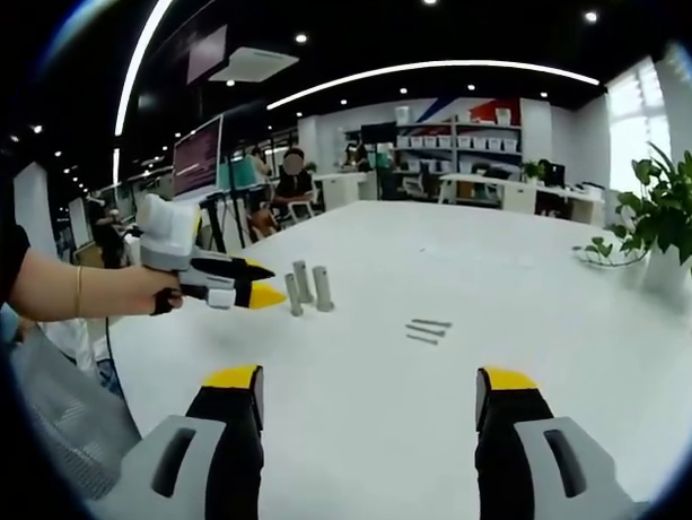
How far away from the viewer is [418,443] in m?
0.145

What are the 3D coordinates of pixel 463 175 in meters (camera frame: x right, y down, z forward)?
(1.839, -1.344, 3.289)

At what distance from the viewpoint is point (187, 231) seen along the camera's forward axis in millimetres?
202

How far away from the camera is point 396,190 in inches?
169.90

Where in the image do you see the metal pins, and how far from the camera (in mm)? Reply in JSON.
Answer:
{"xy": [303, 287], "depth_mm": 362}

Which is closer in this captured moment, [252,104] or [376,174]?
[252,104]

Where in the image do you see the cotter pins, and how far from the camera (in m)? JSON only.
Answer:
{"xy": [423, 328], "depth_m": 0.282}

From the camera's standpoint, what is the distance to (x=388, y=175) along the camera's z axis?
161.14 inches

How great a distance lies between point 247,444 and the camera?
0.273 feet

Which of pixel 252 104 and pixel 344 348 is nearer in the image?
pixel 344 348

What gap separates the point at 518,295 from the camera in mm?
311

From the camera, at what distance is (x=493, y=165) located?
407.4 cm

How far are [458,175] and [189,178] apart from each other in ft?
11.780

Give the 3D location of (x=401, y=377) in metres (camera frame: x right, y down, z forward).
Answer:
(0.055, 0.118, 0.217)

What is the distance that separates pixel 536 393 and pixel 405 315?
0.230m

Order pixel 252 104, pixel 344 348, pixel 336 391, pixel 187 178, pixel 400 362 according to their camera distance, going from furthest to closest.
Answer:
pixel 252 104, pixel 187 178, pixel 344 348, pixel 400 362, pixel 336 391

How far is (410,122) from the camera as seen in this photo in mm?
4773

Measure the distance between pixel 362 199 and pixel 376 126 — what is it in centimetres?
133.9

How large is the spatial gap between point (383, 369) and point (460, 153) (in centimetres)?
541.2
